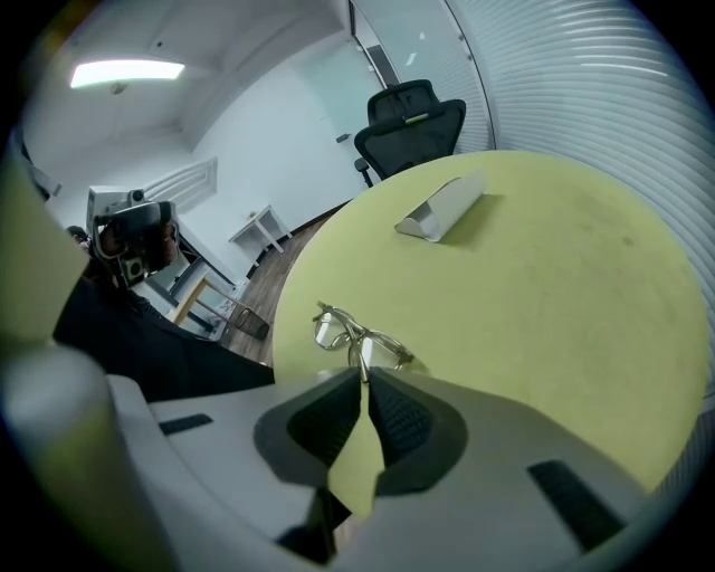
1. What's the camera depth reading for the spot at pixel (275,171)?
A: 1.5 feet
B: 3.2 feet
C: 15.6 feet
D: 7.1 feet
D
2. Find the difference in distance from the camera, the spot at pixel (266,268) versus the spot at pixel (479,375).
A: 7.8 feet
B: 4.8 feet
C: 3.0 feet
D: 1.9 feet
A
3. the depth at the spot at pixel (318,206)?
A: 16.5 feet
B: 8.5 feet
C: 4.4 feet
B
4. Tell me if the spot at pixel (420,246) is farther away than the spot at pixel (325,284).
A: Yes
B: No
B
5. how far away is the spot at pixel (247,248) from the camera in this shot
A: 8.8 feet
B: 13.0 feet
A
